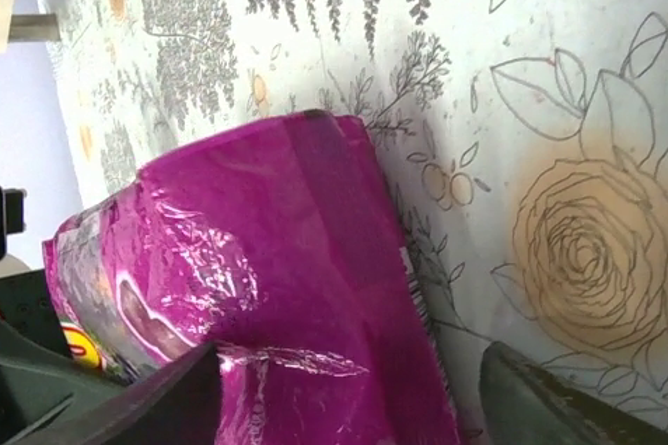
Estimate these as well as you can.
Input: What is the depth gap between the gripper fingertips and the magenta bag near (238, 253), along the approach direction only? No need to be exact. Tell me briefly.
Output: About 0.01 m.
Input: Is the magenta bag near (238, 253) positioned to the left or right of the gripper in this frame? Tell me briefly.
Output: Left, that's it.
